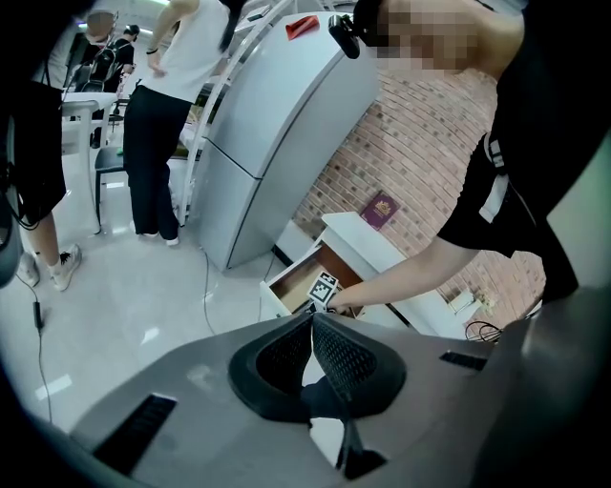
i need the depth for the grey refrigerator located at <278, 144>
0.489 m
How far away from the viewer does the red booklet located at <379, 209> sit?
0.847 m
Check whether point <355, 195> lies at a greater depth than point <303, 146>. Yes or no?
yes
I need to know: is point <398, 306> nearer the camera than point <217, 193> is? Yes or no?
yes
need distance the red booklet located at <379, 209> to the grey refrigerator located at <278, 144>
0.689 m
